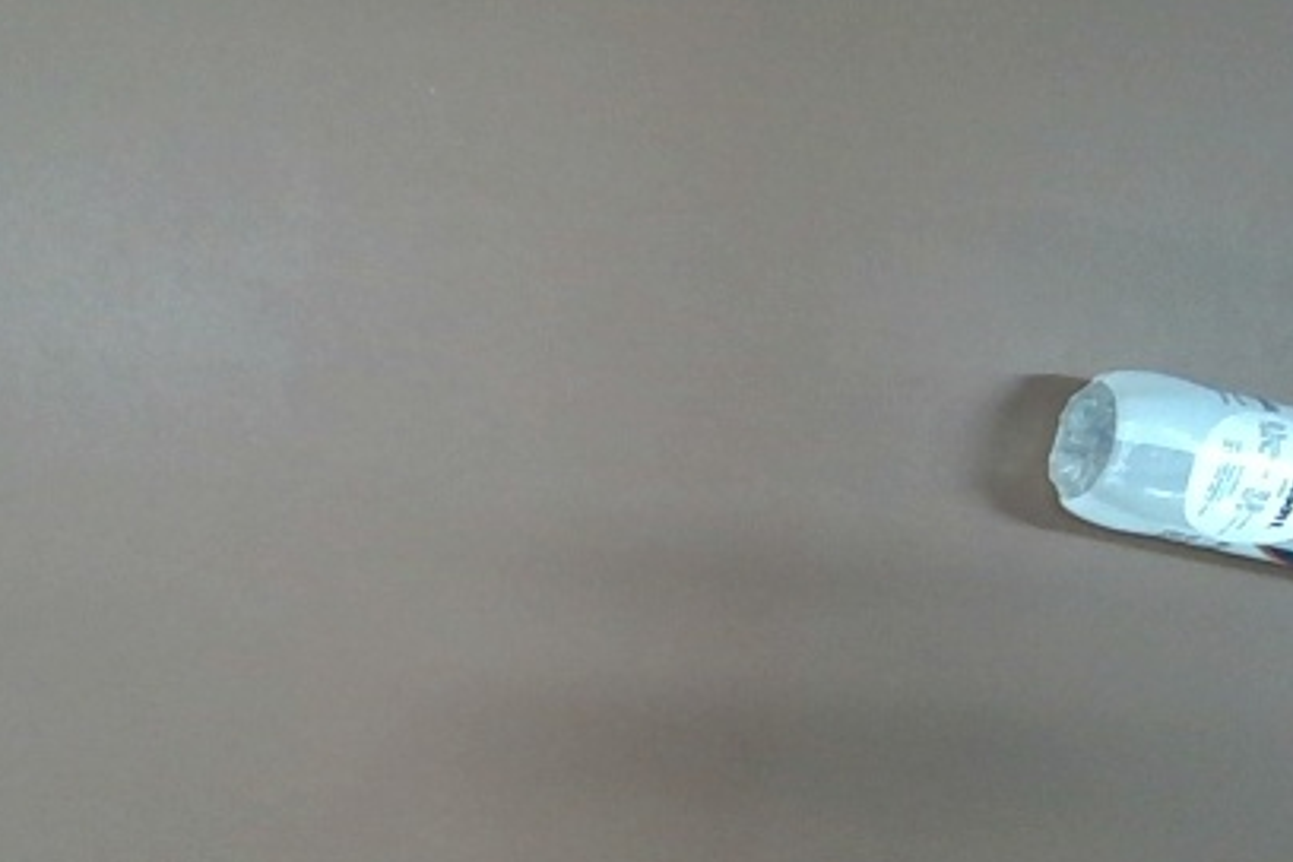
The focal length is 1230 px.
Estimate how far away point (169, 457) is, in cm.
61.4
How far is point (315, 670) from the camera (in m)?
0.627
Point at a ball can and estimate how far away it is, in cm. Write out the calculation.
Position in the image: (1278, 483)
Endpoints: (1256, 560), (1288, 408)
Span in pixels = √((1288 - 1256)² + (560 - 408)²) = 155 px
True span ≈ 7.1 cm
Depth = focal length · true span / span in pixels = 1230 · 7.1 / 155 = 56.3 cm
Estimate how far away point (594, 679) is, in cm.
63.1
